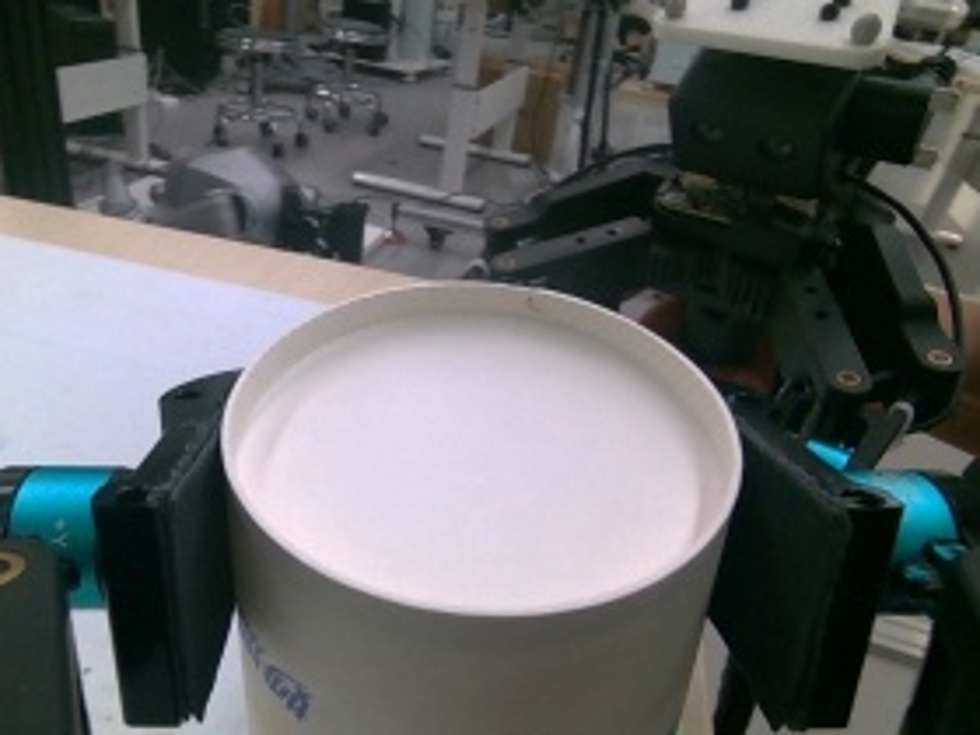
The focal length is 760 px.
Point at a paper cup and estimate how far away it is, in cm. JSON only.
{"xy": [481, 453], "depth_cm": 8.9}
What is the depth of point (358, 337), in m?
0.109
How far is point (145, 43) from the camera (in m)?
3.621
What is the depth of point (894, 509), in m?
0.072
